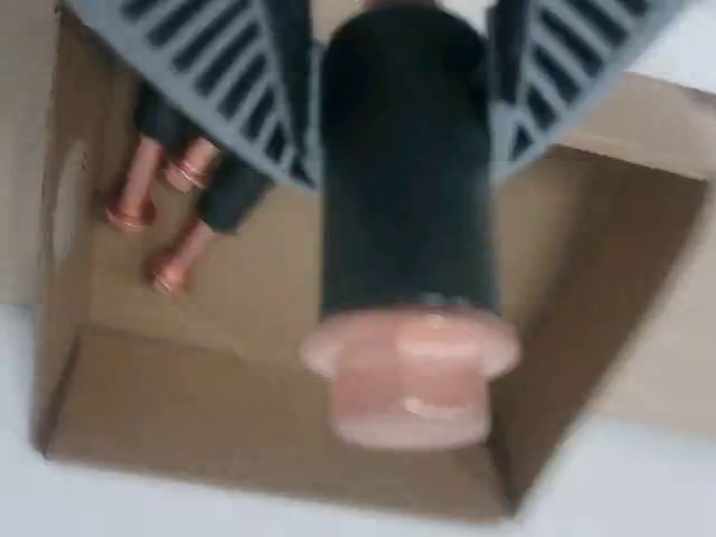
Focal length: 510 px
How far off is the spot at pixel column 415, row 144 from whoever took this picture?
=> 0.074 meters
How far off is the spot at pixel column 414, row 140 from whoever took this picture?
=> 0.074 meters
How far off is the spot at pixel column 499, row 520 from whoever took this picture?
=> 0.260 meters
